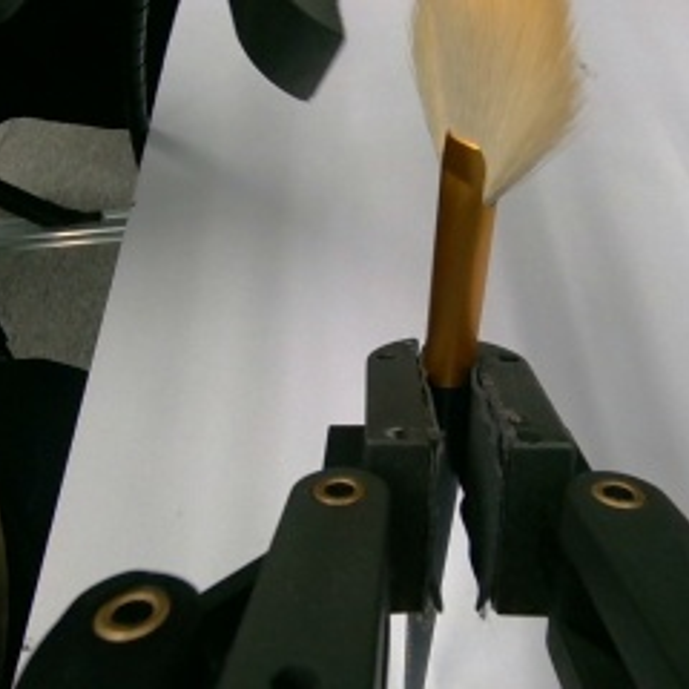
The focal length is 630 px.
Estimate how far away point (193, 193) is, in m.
0.311
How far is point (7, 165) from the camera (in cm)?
139.0
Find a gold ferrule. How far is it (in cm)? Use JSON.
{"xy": [466, 213], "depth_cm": 8.2}
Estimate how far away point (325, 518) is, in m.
0.064
